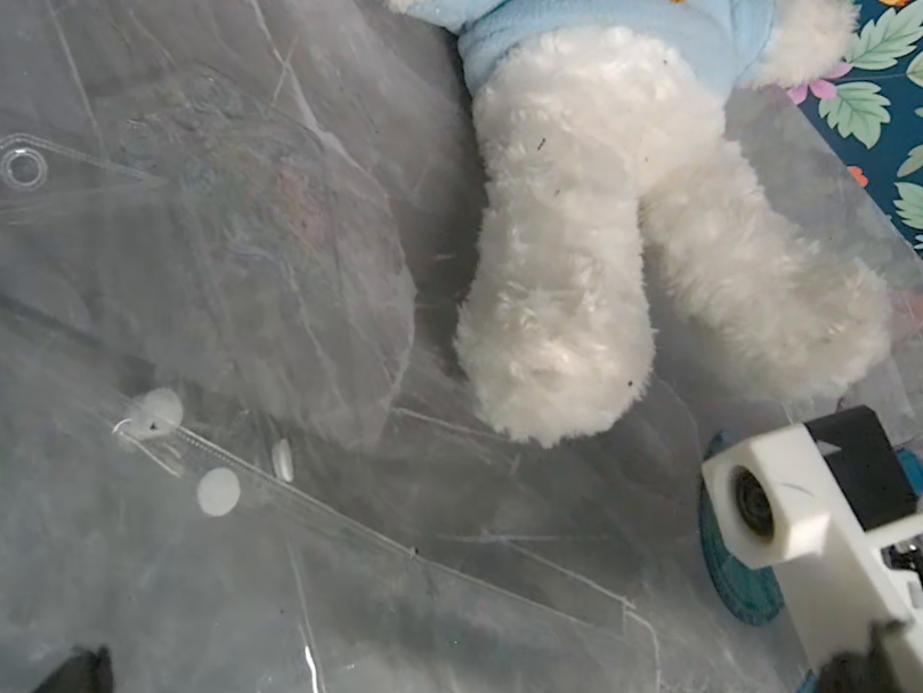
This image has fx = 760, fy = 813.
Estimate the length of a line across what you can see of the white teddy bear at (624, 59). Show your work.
Actual size ≈ 17.0 cm
Opposite edges: (473, 97), (848, 5)
Size in pixels = √((848 − 473)² + (97 − 5)²) = 386 px
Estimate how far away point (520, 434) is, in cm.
25.5
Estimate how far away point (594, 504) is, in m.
0.345
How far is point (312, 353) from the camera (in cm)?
26.4
